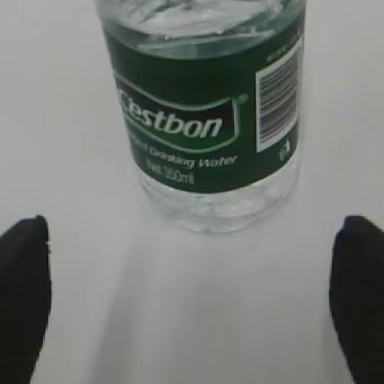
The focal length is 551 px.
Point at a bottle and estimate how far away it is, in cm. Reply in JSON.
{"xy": [200, 63], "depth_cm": 12.9}
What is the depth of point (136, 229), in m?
0.19
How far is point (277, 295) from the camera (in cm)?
16.8
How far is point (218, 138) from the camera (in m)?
0.14
